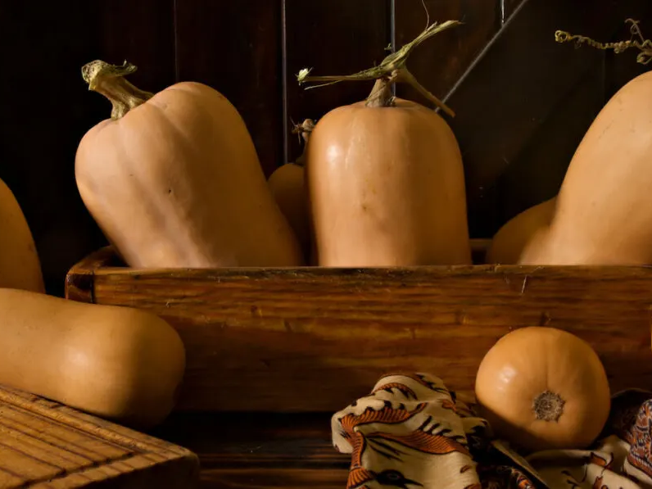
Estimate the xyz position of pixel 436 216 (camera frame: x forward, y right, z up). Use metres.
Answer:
(0.64, 0.10, 0.02)

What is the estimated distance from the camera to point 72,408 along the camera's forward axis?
54cm

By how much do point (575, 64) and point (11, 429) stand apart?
75cm

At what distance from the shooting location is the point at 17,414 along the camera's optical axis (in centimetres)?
50

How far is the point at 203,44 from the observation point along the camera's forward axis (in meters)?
0.90

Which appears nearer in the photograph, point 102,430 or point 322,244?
point 102,430

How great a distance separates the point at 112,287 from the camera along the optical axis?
603 millimetres

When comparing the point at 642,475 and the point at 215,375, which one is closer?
the point at 642,475

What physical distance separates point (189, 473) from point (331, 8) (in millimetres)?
643

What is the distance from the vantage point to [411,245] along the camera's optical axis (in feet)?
2.07

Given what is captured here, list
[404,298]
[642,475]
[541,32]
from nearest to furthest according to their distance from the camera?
[642,475] → [404,298] → [541,32]

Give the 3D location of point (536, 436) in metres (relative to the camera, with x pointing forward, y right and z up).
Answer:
(0.51, 0.15, -0.14)

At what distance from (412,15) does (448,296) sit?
45cm

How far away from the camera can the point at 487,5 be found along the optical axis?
891 mm

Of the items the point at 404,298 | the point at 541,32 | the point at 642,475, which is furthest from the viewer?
the point at 541,32

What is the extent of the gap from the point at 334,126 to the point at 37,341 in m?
0.31

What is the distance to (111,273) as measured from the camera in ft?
1.98

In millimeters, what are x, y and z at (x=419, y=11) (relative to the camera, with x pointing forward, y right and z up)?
(892, 117, 292)

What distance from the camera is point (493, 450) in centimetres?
50

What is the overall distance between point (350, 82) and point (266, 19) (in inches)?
5.2

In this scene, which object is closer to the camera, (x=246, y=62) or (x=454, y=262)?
(x=454, y=262)

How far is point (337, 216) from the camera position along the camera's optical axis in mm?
648

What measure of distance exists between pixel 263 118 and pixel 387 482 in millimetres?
582
